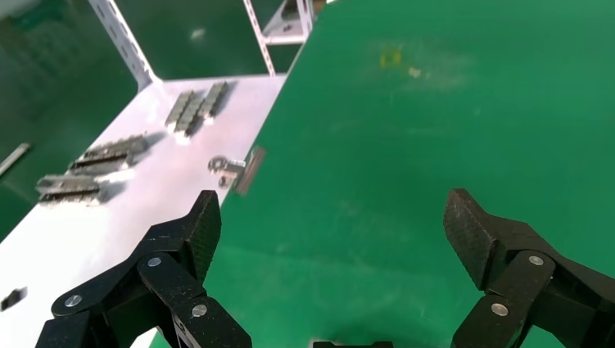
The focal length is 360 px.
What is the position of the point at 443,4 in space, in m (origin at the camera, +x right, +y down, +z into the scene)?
(0.243, -0.303, 0.637)

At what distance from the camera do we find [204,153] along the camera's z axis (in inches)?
27.25

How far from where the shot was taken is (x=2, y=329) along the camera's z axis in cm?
50.7

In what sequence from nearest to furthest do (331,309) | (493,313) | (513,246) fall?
(493,313) < (513,246) < (331,309)

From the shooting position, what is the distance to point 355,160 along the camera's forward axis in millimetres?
425

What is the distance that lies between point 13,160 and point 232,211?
264.5 cm

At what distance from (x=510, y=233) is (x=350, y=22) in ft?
2.029

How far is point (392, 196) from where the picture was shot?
379mm

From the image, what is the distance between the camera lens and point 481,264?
125 mm

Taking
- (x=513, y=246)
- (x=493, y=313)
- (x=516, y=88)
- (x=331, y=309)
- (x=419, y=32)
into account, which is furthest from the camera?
(x=419, y=32)

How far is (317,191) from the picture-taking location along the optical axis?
0.404 metres

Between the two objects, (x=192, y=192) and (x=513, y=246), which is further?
(x=192, y=192)

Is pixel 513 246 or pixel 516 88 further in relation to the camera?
pixel 516 88

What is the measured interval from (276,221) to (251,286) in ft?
0.249

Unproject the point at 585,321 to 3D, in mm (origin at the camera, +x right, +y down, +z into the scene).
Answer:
(75, 40, 96)

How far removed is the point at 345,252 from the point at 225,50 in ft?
8.329

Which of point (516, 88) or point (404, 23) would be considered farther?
point (404, 23)

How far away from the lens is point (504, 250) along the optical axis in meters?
0.115

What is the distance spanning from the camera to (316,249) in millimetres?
353

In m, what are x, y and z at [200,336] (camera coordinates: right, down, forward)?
(-0.024, 0.037, 0.080)

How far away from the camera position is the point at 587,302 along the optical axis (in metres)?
0.096

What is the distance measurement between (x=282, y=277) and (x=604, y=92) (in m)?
0.434

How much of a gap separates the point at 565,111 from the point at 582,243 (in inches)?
7.13
